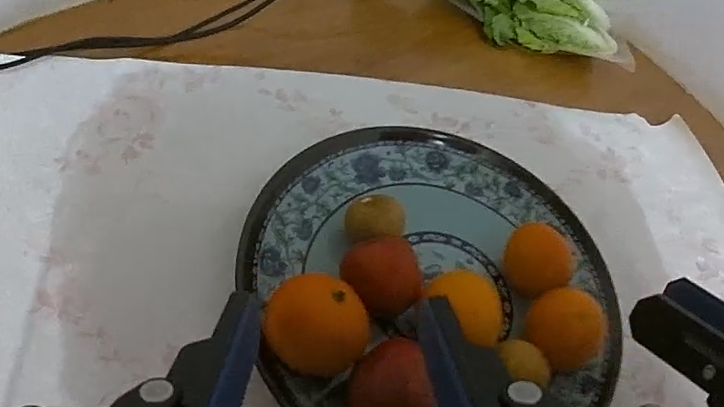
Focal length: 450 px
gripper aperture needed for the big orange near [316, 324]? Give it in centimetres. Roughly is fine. Approximately 4 centimetres.
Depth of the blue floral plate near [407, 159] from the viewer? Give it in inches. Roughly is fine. About 9 inches.
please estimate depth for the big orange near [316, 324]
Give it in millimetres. About 136 millimetres from the camera.
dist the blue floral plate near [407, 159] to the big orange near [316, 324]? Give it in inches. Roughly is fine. Best guess: 5 inches.
